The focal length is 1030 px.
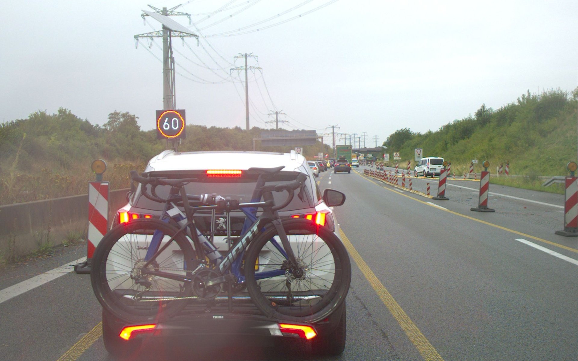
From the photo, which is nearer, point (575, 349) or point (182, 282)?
point (182, 282)

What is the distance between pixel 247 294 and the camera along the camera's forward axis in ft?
22.3

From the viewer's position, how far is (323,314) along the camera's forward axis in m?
6.72

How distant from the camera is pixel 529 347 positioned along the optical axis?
27.5 feet

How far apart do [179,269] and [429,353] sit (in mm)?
2306

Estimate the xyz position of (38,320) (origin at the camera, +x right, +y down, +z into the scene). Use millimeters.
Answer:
(-2346, 1353, 9749)

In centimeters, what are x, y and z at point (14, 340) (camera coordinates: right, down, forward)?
(-227, 136, 860)

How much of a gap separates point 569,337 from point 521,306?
6.45 feet

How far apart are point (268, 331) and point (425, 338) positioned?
113 inches

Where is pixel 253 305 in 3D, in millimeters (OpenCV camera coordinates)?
(-214, 799, 6455)

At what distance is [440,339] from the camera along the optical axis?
8896mm

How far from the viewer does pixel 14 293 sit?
11.5 meters

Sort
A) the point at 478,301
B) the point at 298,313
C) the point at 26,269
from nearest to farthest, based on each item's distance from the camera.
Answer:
the point at 298,313
the point at 478,301
the point at 26,269

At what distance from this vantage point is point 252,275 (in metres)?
6.42

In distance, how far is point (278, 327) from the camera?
21.2ft

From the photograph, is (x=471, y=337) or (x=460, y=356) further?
(x=471, y=337)

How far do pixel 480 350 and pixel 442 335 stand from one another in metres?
0.71

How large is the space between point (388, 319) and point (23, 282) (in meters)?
4.96

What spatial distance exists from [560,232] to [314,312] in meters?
15.8

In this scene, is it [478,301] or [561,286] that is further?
[561,286]

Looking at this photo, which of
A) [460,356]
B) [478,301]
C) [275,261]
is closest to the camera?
[275,261]

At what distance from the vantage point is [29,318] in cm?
979

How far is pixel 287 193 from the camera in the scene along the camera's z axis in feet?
25.3
